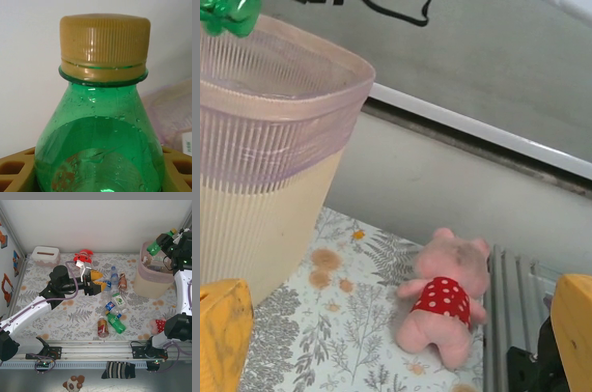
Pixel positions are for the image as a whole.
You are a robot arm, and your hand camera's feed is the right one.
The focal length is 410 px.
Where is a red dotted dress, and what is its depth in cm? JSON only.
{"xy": [447, 295], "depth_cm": 52.9}
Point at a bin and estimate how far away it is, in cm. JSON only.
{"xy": [212, 188], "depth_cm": 36.9}
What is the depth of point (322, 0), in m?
0.386
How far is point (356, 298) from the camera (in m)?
0.565
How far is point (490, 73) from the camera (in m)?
0.697
